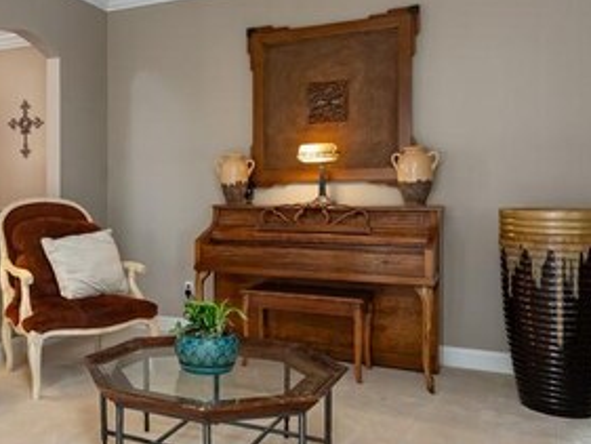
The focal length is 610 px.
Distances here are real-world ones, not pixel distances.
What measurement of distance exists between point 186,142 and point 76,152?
843mm

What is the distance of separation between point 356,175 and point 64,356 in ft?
7.32

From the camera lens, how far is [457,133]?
13.4 feet

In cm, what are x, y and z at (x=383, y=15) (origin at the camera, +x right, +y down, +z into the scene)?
(54, -134, 410)

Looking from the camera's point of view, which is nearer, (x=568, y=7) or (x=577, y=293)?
(x=577, y=293)

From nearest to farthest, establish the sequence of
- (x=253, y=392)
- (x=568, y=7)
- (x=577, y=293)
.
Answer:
(x=253, y=392), (x=577, y=293), (x=568, y=7)

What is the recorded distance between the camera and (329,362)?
2443 millimetres

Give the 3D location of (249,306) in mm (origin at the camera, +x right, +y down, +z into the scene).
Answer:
(-298, 498, 3690)

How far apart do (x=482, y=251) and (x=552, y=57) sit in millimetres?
1198

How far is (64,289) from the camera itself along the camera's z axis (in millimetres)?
3301

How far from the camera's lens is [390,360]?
404 cm

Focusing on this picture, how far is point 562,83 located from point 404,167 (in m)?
0.98

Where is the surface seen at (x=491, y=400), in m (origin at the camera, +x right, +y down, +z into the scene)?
(0.96, 0.91, 3.49)

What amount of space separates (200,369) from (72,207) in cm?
207

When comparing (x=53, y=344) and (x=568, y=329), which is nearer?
(x=568, y=329)

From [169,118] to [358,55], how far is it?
1.48 m

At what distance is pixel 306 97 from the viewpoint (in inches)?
169

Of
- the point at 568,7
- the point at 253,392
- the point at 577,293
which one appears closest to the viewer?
the point at 253,392

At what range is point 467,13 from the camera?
4022 mm

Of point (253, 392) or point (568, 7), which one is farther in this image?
point (568, 7)

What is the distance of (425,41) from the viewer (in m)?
4.10

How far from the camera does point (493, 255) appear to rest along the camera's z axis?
4.05 m

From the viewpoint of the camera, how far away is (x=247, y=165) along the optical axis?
13.9 ft
